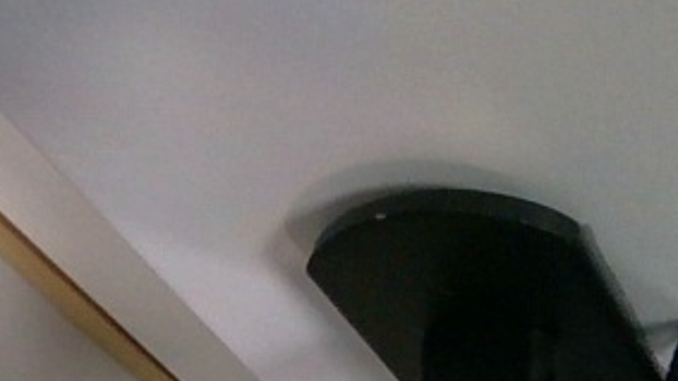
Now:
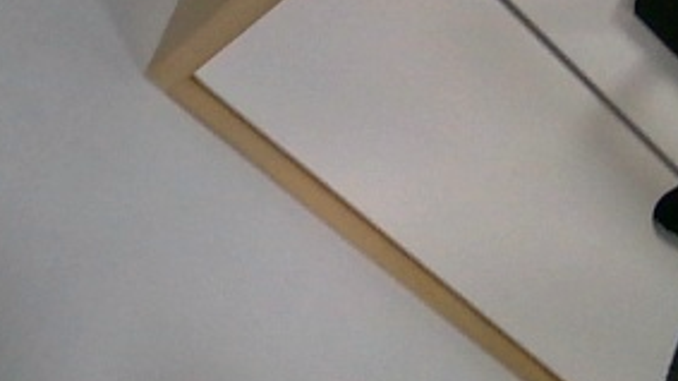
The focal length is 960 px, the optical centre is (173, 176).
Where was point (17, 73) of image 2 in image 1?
out of view
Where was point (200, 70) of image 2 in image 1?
out of view
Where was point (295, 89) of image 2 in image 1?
out of view
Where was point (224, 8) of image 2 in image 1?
out of view
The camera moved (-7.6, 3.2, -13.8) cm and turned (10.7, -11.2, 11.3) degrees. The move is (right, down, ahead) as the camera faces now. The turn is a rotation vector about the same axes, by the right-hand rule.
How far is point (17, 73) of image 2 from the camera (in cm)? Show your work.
Same point in image 1: out of view, so can't triangulate
Depth by eye ≈ 31.5 cm
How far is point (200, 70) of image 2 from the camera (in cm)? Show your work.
Same point in image 1: out of view, so can't triangulate
Depth by eye ≈ 34.0 cm
